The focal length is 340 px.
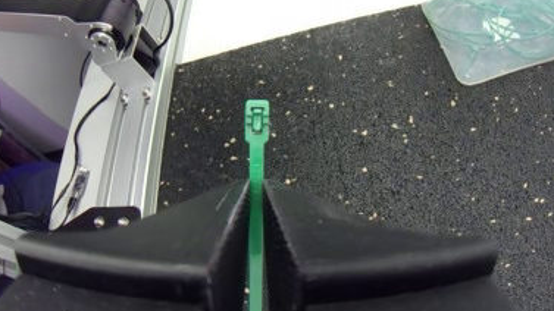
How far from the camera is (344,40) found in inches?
15.28

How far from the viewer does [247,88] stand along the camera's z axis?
403 mm

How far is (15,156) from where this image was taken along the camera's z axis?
1.300 m

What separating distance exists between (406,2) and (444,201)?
27.4cm

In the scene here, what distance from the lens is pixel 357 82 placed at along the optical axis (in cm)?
35.7

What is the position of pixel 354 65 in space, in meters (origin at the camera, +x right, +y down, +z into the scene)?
(0.091, -0.102, 0.367)

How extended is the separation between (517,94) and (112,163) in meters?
0.482

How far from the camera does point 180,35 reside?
1.606 ft

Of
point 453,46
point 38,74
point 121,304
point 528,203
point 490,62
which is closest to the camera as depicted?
point 121,304

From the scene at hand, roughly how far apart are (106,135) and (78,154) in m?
0.063

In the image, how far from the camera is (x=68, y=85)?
133.1cm

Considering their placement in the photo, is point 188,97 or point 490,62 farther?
point 188,97

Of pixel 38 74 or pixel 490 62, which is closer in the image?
pixel 490 62

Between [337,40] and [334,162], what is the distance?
0.161m

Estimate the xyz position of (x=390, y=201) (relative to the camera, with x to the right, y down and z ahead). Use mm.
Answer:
(104, 45, 295)

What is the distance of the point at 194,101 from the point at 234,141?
0.091 m

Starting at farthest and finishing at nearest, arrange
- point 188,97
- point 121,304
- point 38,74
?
point 38,74 → point 188,97 → point 121,304

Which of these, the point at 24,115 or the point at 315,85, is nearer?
the point at 315,85

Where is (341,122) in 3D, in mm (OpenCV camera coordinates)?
(68, -33, 344)

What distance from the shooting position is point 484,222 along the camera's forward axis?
25.6 cm

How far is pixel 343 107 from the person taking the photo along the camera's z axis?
0.351m

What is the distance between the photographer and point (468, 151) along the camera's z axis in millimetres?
286

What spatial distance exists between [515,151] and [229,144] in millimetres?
307
